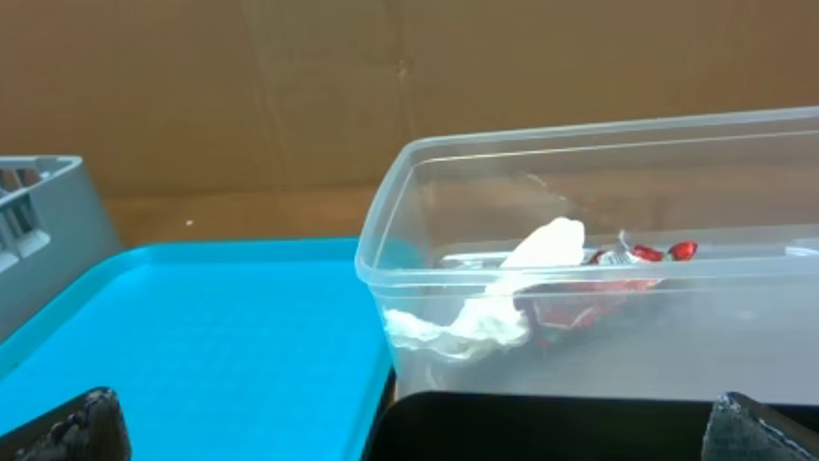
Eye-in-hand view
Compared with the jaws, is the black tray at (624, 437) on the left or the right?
right
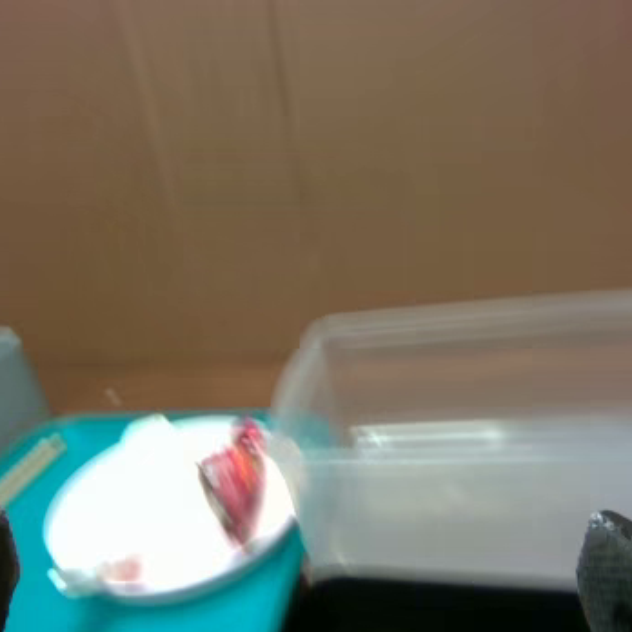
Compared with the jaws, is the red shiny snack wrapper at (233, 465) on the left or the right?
left
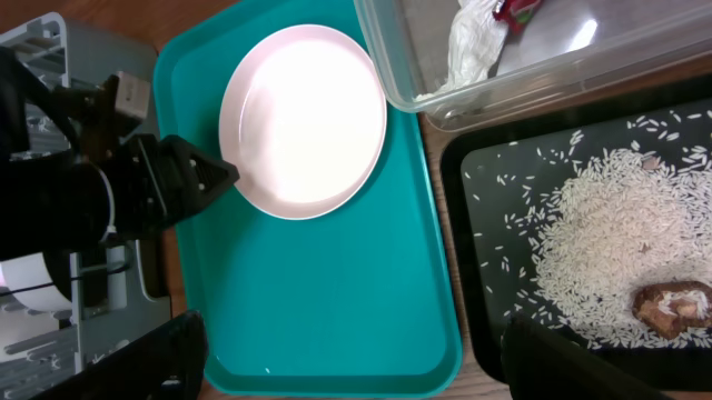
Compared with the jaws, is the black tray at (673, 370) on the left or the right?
right
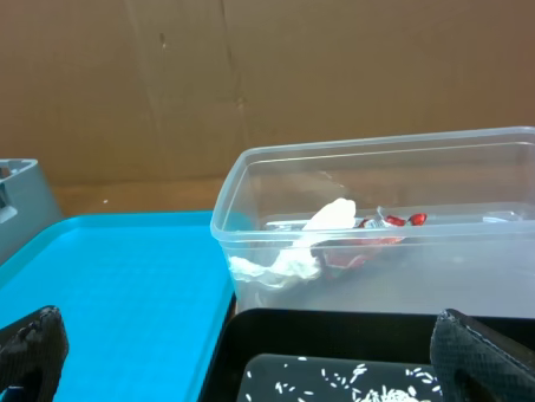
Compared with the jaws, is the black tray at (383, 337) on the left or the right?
right
